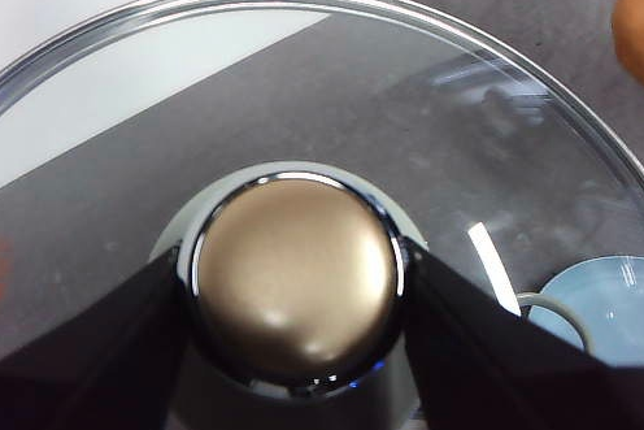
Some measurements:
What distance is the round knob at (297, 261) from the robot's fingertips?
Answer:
About 0.033m straight-line.
